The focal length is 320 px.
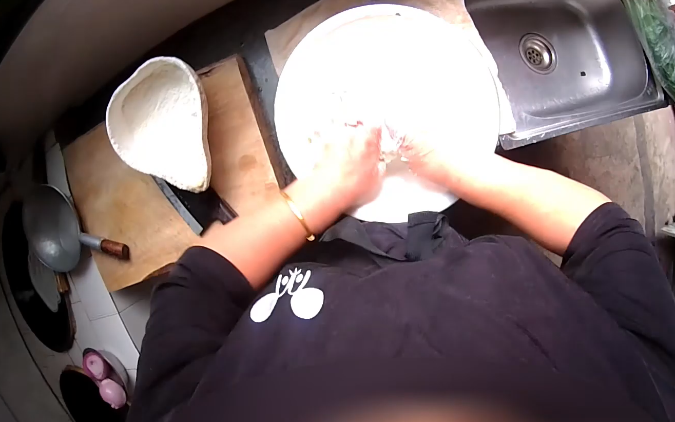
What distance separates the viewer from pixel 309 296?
0.742 ft

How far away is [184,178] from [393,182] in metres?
0.310

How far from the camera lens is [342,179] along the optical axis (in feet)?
1.183

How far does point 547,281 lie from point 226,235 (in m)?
0.297

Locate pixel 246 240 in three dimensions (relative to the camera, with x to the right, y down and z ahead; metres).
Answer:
(-0.090, 0.029, 0.305)

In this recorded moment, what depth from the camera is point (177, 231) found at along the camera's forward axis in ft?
1.650

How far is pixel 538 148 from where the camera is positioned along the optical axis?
1299 mm

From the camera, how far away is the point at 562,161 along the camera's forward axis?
1188mm

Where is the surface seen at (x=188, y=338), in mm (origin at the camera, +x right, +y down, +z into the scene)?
(-121, 101, 218)

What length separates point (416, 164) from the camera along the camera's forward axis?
1.236 ft

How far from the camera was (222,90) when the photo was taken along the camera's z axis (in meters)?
0.449

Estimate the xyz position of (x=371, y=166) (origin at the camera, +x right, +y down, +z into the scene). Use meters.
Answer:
(0.040, -0.053, 0.376)

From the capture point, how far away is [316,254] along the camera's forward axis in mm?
430

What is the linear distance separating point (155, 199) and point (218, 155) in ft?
0.503

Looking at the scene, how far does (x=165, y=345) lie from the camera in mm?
211

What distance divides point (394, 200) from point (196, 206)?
311mm
